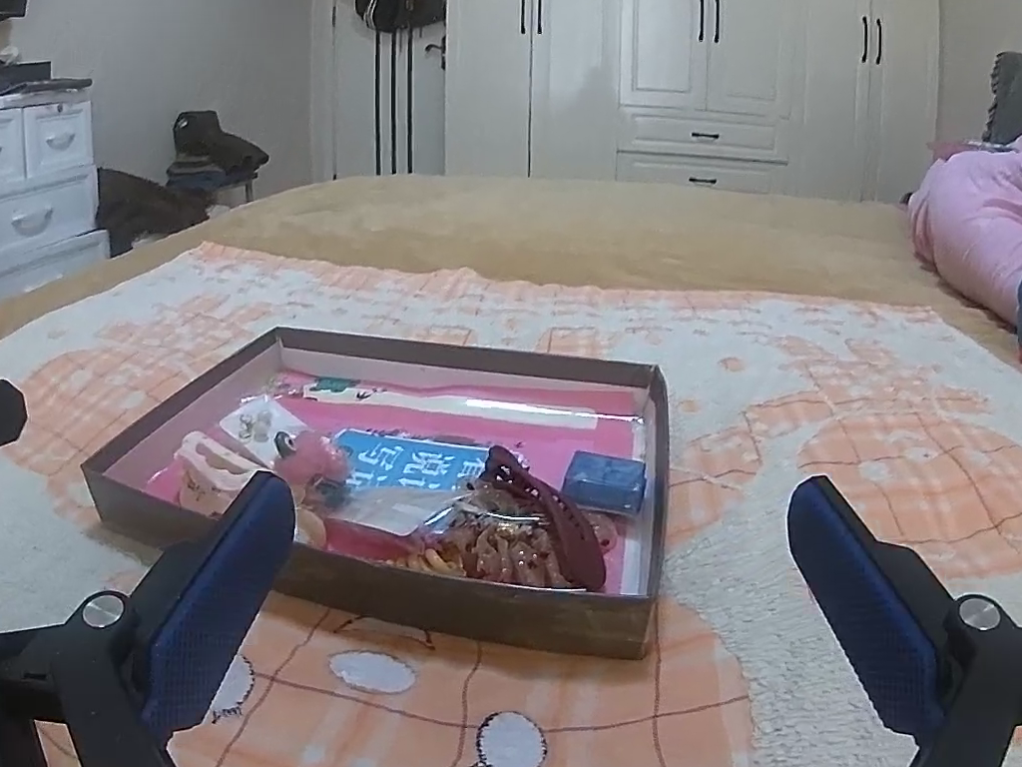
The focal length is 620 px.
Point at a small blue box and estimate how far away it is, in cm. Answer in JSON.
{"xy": [599, 482], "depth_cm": 30.7}
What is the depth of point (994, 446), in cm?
35.6
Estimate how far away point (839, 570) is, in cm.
8.1
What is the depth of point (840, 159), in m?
2.52
